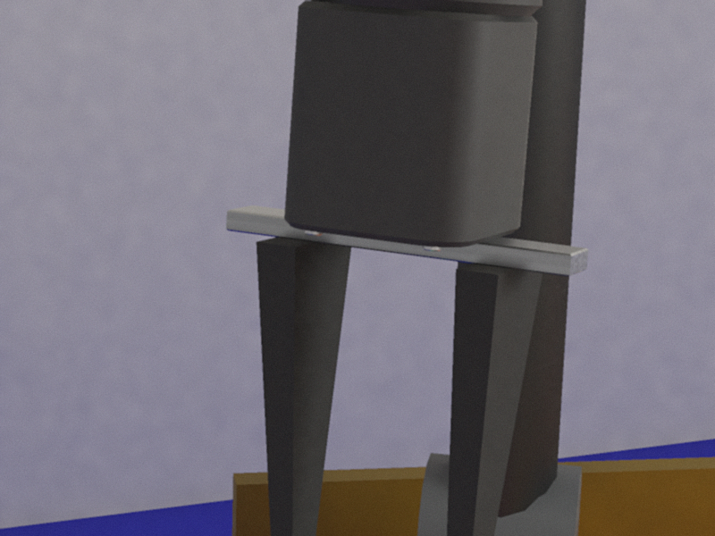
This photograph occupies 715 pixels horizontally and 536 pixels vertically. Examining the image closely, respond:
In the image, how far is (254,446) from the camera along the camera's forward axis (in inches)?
142.53

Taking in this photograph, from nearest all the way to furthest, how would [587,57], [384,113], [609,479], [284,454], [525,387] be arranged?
1. [384,113]
2. [284,454]
3. [525,387]
4. [609,479]
5. [587,57]

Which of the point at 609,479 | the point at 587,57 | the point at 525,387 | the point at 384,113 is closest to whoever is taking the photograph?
the point at 384,113

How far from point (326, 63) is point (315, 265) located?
0.063 meters

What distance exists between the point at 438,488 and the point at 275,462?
1.752 feet

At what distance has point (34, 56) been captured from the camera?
10.689 ft

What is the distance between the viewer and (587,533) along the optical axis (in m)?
1.255

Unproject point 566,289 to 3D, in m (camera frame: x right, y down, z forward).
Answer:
(0.112, 0.012, 1.012)

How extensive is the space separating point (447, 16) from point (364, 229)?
59 millimetres

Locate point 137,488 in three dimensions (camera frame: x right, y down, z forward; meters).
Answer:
(-0.414, 0.414, 3.547)

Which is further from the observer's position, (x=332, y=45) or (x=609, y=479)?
(x=609, y=479)

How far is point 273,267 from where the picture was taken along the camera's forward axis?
0.513 meters

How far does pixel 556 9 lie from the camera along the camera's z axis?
0.940 meters

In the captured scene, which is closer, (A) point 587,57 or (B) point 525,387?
(B) point 525,387

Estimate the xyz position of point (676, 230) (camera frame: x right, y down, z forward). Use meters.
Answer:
(0.653, -0.078, 3.870)

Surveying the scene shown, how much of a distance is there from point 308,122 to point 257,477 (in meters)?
0.744

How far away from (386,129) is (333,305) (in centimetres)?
7.3

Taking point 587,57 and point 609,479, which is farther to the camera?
point 587,57

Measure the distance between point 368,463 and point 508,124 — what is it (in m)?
3.253

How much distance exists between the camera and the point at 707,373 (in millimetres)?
3996

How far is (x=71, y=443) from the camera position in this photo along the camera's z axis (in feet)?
11.388

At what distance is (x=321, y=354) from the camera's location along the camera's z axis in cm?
53.5

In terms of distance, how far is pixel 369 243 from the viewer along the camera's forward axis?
0.513 metres
